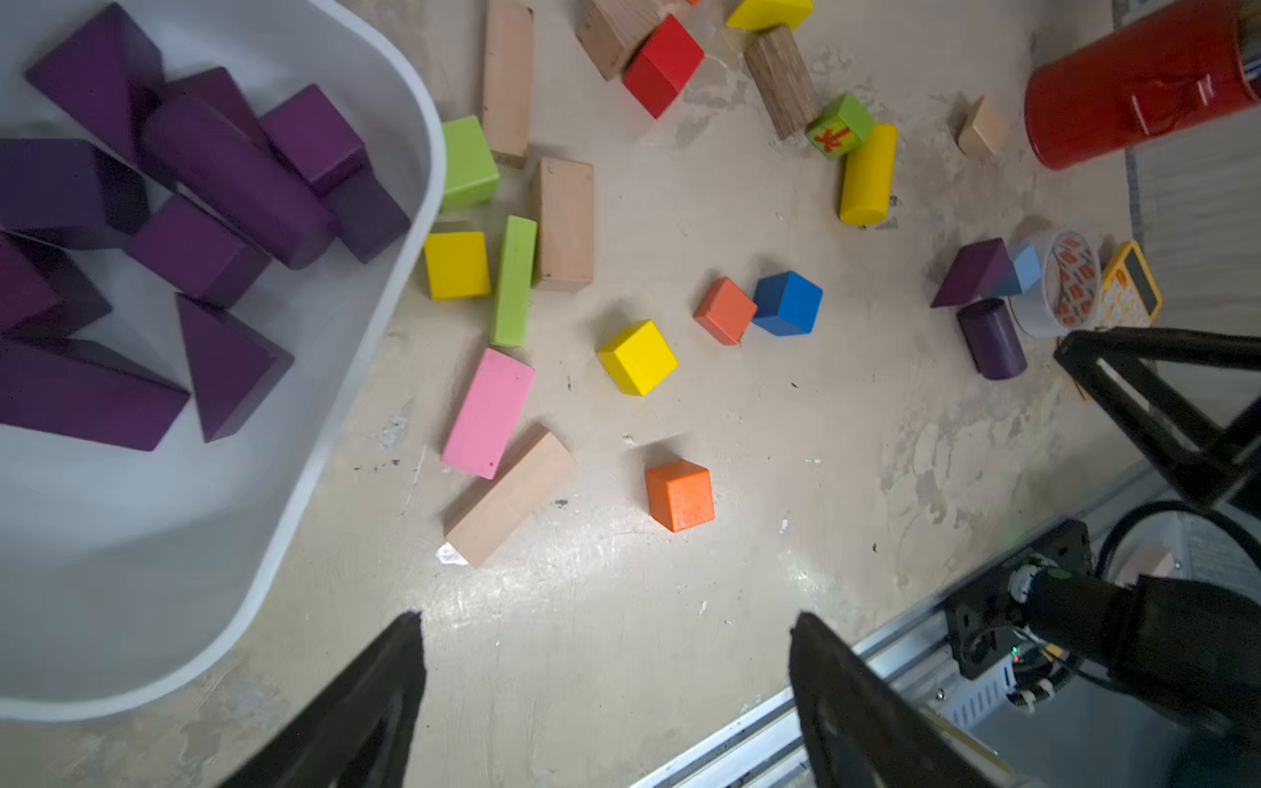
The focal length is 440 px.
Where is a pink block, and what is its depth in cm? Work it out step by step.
Pixel: (492, 406)
Edges: (463, 403), (515, 425)
Size in the image = sqrt((515 - 463)^2 + (425 - 403)^2) = 56 px
Real size ≈ 2.8 cm
Distance from the camera = focal length * real size / size in the image = 440 * 2.8 / 56 = 22.0 cm
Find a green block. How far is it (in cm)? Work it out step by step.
Pixel: (523, 231)
Edges: (507, 346), (521, 218)
Size in the image = sqrt((521 - 507)^2 + (346 - 218)^2) = 129 px
Real size ≈ 6.0 cm
Distance from the camera = focal length * real size / size in the image = 440 * 6.0 / 129 = 20.5 cm
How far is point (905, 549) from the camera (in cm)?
35.2
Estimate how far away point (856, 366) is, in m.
0.331
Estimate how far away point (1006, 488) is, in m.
0.391
